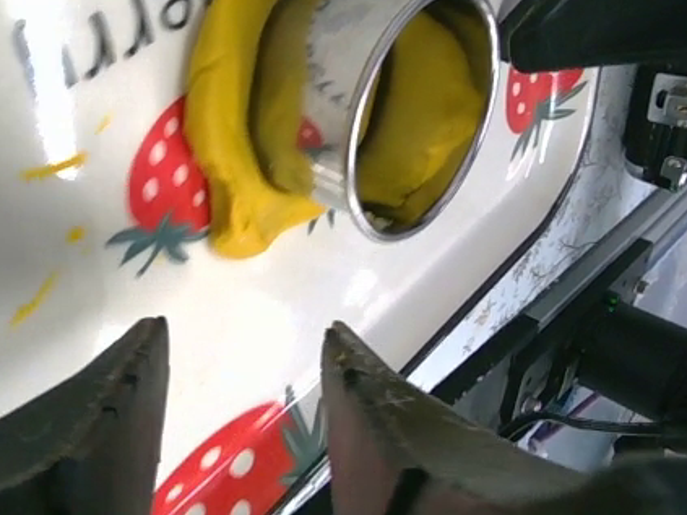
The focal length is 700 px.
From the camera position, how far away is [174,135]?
0.496ft

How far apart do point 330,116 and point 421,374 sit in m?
0.191

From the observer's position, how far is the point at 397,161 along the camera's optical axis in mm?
188

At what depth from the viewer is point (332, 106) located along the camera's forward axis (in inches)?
5.86

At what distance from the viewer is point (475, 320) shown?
34.4 centimetres

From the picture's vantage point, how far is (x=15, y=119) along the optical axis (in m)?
0.120

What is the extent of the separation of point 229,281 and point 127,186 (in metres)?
0.048

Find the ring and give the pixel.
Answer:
(405, 111)

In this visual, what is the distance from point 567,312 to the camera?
1.464ft

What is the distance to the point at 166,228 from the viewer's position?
0.160 metres

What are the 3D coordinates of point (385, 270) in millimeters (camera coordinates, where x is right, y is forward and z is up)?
(14, 253, -4)

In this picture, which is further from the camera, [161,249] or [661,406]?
[661,406]

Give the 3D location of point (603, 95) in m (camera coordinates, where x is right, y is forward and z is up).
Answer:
(0.128, 0.366, 0.081)

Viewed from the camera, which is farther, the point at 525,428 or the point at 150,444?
the point at 525,428

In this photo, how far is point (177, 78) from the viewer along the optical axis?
146mm

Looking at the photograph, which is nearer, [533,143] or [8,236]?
[8,236]

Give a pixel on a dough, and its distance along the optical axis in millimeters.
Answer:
(247, 216), 173 millimeters

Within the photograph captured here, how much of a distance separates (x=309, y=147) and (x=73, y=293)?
61mm
